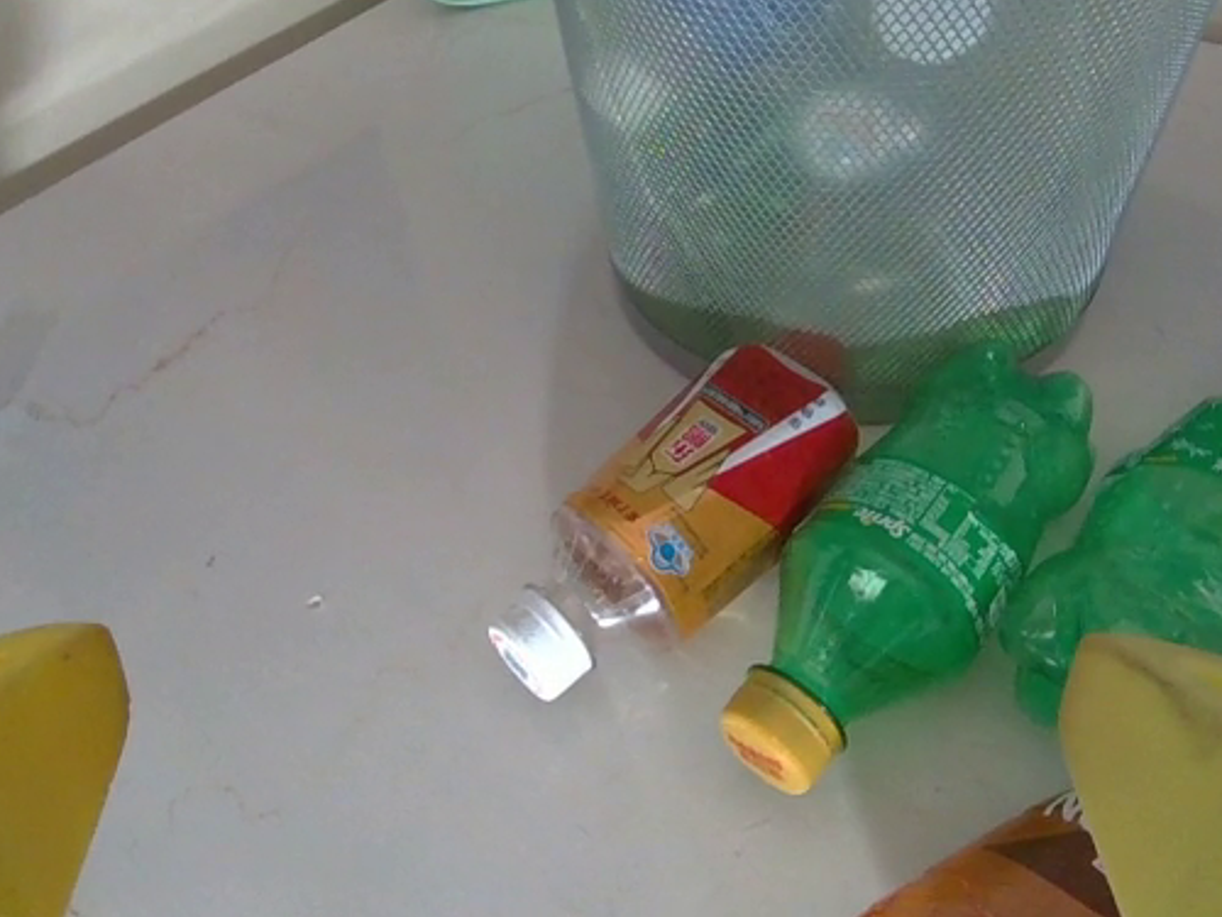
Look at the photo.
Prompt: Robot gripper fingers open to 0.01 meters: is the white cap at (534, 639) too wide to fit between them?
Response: Yes

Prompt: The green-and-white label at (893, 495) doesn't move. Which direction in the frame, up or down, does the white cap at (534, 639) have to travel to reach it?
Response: up

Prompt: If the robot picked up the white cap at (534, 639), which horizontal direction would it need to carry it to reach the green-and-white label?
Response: right

